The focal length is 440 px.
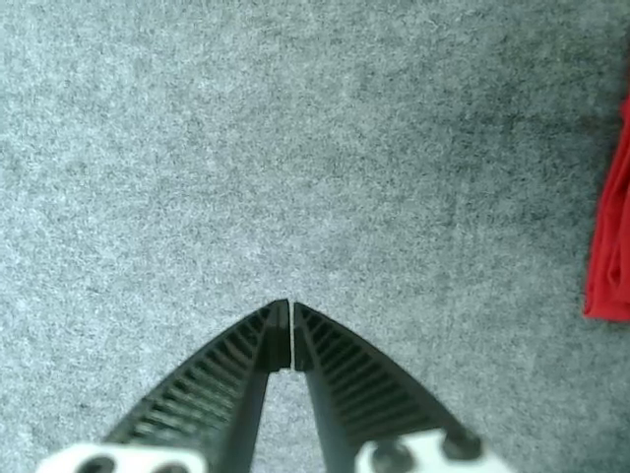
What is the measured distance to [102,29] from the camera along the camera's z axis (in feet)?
0.873

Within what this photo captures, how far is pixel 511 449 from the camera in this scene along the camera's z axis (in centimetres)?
24.4

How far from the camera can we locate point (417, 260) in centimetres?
24.5

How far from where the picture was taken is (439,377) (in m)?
0.250

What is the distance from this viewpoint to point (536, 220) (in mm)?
230

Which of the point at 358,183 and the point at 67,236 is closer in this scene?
the point at 358,183

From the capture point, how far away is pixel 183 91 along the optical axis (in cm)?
26.0

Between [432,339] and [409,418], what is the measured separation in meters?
0.172

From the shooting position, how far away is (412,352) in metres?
0.252

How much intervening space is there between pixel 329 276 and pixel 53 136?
195 millimetres

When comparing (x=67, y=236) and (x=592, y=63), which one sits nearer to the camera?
(x=592, y=63)

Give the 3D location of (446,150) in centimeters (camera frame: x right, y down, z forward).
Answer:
(7.0, -4.6, 23.5)

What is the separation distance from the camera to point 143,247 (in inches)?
10.95

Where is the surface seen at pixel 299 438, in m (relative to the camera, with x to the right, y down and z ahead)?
(-0.008, 0.123, 0.272)

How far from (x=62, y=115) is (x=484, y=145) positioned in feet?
0.825

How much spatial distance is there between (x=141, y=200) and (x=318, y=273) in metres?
0.119

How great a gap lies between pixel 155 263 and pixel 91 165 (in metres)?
0.073

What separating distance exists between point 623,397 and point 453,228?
0.409 ft

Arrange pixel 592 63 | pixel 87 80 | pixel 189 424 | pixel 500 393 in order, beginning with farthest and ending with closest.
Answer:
pixel 87 80, pixel 500 393, pixel 592 63, pixel 189 424

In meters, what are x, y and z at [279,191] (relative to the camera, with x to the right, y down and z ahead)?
(-0.020, -0.026, 0.256)

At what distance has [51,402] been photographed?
306 mm

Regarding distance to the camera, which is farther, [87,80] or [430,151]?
[87,80]

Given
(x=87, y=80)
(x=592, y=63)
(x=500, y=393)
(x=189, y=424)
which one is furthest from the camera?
(x=87, y=80)
